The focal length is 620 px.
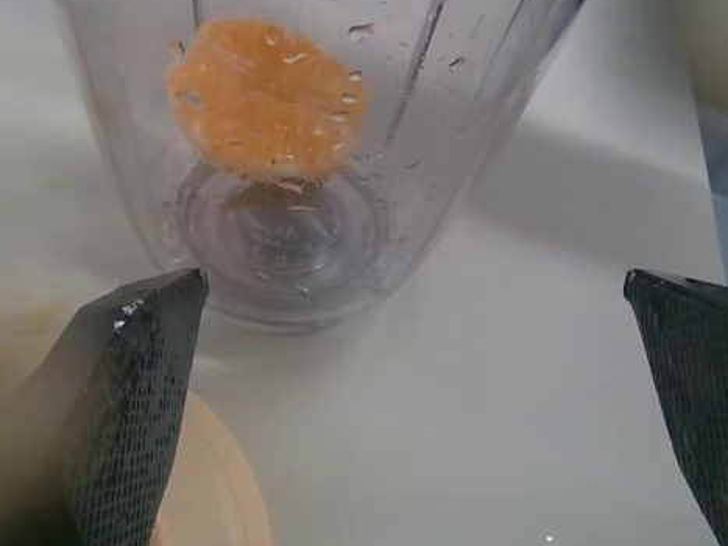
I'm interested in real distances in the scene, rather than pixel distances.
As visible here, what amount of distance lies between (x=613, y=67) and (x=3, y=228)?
1.053 feet

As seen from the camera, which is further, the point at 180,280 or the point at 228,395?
the point at 228,395

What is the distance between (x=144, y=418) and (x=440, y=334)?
143 mm

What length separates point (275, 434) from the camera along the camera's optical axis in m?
0.173

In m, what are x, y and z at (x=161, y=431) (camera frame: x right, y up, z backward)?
(-0.026, -0.020, -0.080)

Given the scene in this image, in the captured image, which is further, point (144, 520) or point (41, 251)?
point (41, 251)

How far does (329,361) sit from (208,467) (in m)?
0.049

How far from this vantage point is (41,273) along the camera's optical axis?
192 mm

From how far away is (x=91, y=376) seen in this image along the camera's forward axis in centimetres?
6.2

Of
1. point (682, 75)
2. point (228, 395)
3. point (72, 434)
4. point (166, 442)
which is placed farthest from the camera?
point (682, 75)

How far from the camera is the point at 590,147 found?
0.962 feet

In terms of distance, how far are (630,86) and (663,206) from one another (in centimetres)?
9.9

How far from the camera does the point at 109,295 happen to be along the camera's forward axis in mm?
80

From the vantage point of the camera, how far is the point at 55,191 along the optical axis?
212mm

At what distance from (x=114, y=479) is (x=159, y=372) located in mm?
17

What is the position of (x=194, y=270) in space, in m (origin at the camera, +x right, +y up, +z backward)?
(-0.027, 0.000, -0.099)

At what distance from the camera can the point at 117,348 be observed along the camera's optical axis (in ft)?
0.219

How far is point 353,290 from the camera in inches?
8.17

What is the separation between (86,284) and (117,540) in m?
0.142

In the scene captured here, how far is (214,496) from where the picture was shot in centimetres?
15.7

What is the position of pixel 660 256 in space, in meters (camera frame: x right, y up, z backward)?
(0.123, 0.007, -0.255)

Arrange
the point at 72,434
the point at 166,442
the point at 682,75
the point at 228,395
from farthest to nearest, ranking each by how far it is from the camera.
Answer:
the point at 682,75, the point at 228,395, the point at 166,442, the point at 72,434
